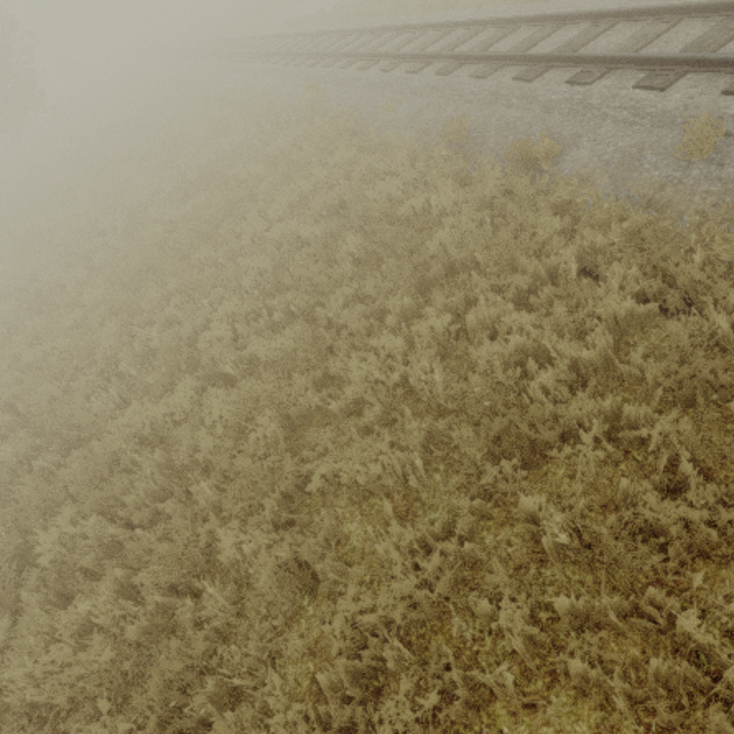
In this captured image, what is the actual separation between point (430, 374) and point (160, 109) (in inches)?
906

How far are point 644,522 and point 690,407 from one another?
1193mm

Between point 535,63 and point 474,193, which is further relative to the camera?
point 535,63

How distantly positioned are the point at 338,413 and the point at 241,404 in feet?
3.74

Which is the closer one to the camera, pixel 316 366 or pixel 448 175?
pixel 316 366

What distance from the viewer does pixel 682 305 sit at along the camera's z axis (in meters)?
4.77

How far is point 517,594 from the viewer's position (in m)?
3.90

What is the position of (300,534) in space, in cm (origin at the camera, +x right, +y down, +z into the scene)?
(-56, 142, 479)

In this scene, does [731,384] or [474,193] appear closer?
[731,384]

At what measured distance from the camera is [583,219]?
5884 mm

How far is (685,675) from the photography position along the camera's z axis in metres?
3.03

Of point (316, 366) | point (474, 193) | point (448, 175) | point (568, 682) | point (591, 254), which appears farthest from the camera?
point (448, 175)

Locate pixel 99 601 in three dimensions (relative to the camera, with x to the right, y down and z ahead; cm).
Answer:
(-235, 204, 509)

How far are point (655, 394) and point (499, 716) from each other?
255cm

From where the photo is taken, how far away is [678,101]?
5883 millimetres

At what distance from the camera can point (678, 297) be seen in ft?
15.6

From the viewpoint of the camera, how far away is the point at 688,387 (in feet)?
13.3

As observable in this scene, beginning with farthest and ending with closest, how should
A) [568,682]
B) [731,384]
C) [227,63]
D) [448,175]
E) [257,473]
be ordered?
[227,63], [448,175], [257,473], [731,384], [568,682]

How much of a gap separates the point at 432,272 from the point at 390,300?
67cm

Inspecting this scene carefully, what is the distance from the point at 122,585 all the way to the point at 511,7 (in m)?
14.0

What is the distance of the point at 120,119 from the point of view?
1056 inches

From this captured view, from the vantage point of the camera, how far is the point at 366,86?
476 inches

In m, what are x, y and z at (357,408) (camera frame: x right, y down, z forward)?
(-0.08, 0.43, 5.83)
